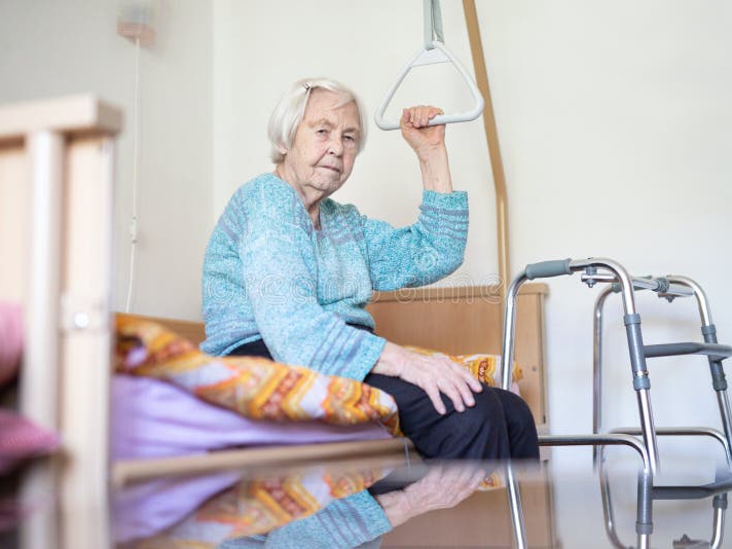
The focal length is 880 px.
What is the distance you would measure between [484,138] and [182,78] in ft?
3.02

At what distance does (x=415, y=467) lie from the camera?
128cm

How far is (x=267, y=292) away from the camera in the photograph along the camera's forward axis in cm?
134

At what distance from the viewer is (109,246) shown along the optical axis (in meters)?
0.78

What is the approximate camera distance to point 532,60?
8.10ft

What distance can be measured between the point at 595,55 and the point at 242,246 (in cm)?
138

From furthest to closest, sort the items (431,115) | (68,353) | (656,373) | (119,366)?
(656,373) > (431,115) > (119,366) > (68,353)

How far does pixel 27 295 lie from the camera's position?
0.76 metres

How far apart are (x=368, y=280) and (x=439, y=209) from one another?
0.26m

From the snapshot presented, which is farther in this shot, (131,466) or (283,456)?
(283,456)

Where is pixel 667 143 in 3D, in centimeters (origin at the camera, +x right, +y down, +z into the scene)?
(80, -35, 234)

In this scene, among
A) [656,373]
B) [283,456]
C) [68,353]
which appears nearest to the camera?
[68,353]

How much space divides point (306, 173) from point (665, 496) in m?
0.91

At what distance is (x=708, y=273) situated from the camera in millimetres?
2265

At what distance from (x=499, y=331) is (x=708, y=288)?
1.78 ft

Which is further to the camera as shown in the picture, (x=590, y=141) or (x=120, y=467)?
(x=590, y=141)

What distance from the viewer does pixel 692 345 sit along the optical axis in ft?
5.81

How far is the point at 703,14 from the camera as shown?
2320 mm

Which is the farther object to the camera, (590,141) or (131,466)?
(590,141)

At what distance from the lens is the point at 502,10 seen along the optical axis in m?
2.50

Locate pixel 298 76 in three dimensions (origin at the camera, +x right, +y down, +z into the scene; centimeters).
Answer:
(-21, -61, 273)

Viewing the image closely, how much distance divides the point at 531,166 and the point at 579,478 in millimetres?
1302

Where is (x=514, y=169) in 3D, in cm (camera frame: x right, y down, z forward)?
(41, -29, 246)
